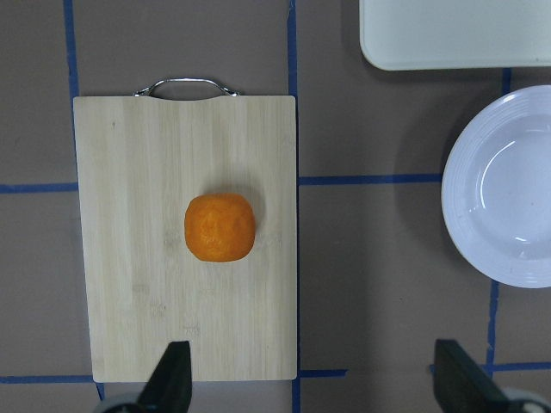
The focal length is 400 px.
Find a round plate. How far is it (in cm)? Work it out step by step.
Position in the image: (496, 182)
Edges: (496, 101), (496, 280)
Apparent size = 280 - 101 = 179 px
True size ≈ 18.1 cm
Depth = focal length · true size / apparent size = 400 · 18.1 / 179 = 40.4 cm
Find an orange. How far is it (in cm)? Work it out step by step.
Position in the image: (219, 223)
Edges: (184, 227), (255, 227)
Apparent size = 255 - 184 = 71 px
True size ≈ 6.5 cm
Depth = focal length · true size / apparent size = 400 · 6.5 / 71 = 36.6 cm
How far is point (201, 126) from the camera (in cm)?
38.7
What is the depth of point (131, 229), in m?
0.404
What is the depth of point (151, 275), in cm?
41.3
